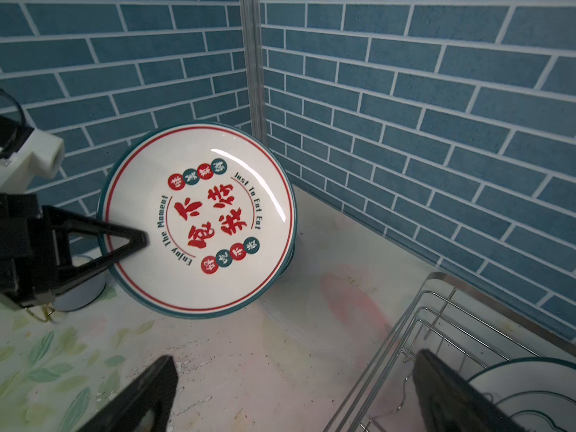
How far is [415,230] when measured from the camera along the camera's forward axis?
517mm

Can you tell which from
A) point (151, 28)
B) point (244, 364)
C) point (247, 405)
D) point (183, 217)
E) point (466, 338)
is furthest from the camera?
point (151, 28)

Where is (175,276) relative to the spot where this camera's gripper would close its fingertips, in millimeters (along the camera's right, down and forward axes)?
(-113, 3, 150)

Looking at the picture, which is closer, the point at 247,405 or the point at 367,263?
the point at 247,405

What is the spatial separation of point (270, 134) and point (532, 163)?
58.8 cm

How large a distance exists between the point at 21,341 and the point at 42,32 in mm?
448

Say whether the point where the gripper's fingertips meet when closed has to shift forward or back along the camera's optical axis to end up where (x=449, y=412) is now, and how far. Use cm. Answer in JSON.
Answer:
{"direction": "back", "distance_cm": 2.4}

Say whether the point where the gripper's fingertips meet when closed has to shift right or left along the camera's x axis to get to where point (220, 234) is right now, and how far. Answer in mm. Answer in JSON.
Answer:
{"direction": "left", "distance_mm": 74}

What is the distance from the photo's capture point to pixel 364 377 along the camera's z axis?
13.21 inches

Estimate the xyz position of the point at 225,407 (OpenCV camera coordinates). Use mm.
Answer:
(-82, 235, 310)

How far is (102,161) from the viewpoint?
1.685ft

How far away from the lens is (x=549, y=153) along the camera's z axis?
0.33 metres

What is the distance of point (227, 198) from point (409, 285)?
14.70 inches

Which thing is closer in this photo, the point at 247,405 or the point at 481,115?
the point at 247,405

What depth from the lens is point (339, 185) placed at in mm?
624

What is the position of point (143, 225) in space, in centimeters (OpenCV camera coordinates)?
(-14.1, 0.9, 24.0)

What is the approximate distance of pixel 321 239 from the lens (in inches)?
21.43

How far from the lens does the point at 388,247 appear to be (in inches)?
20.54

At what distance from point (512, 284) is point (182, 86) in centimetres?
75.7

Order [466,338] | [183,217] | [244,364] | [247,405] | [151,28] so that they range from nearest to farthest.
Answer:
[183,217]
[247,405]
[244,364]
[466,338]
[151,28]

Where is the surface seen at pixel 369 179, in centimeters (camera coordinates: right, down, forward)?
(18.5, -7.5, 55.0)

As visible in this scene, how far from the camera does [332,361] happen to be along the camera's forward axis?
1.151ft

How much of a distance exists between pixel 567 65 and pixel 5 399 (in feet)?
2.65

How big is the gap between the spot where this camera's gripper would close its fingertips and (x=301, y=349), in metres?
0.31

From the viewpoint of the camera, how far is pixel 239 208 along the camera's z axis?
273mm

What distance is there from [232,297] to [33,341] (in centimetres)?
38.3

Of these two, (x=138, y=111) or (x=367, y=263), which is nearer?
(x=367, y=263)
